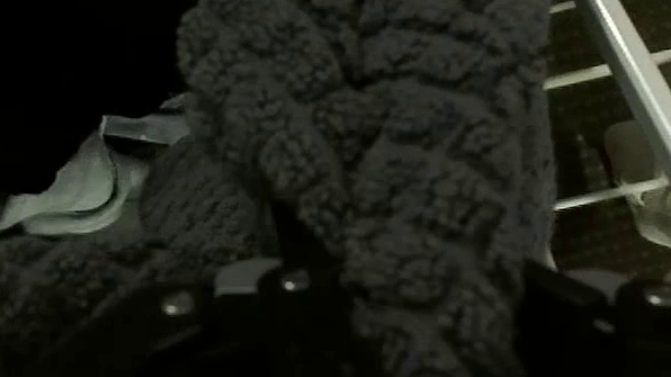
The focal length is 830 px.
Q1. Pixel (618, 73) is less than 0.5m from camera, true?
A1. Yes

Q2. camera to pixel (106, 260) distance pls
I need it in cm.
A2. Approx. 14.9cm

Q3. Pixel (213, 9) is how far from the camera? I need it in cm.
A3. Approx. 14.9cm

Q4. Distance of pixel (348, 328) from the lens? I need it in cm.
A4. Approx. 11.1cm

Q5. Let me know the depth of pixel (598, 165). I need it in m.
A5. Approx. 1.242m

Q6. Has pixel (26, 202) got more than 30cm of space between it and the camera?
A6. Yes

